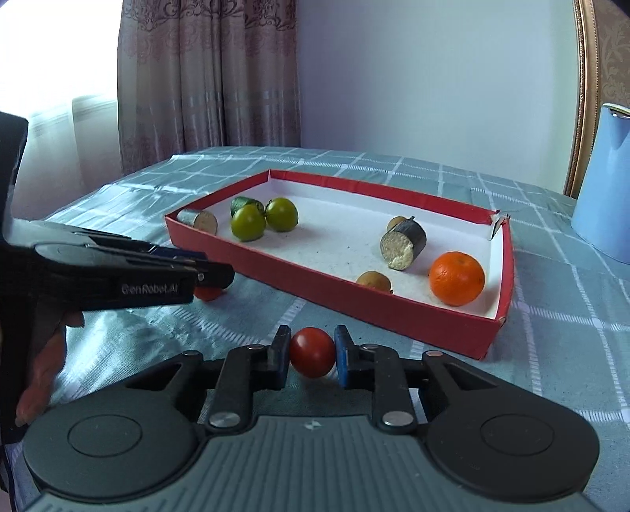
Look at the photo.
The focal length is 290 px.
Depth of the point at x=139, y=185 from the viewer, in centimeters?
The z-distance from the camera to the point at x=139, y=185 is 50.9cm.

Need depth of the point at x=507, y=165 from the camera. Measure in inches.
Measured from the camera, the point at x=507, y=165 is 33.8in away.

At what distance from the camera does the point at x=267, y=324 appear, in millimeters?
From the lens, the point at x=267, y=324 is about 199mm away.

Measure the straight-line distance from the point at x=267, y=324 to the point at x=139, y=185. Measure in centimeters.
The point at x=267, y=324 and the point at x=139, y=185 are 48.7cm apart.

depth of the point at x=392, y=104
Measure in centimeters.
The range from the camera to the point at x=392, y=104 is 104.2cm.

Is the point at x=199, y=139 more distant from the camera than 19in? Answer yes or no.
Yes.

